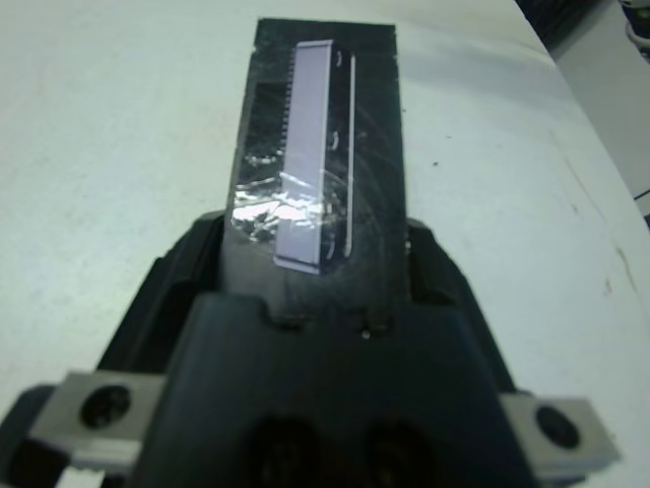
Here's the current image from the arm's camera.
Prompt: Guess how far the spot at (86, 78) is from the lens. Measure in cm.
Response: 16.4 cm

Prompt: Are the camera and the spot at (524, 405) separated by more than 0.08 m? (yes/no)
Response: no

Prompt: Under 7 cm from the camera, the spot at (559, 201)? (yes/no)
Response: no

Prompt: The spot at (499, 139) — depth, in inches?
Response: 7.1 in

